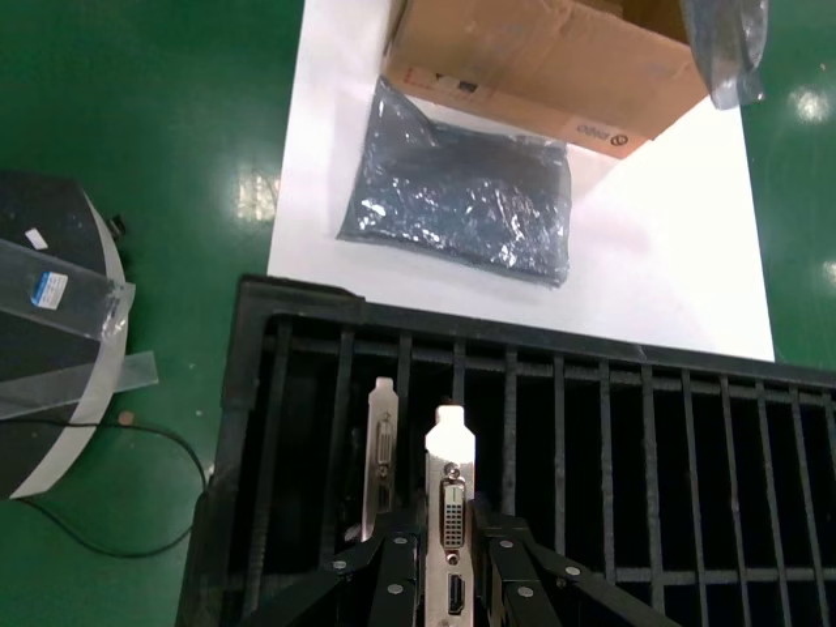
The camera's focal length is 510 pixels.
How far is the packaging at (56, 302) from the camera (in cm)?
82.4
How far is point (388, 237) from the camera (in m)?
0.48
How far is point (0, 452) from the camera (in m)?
0.75
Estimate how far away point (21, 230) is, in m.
0.82
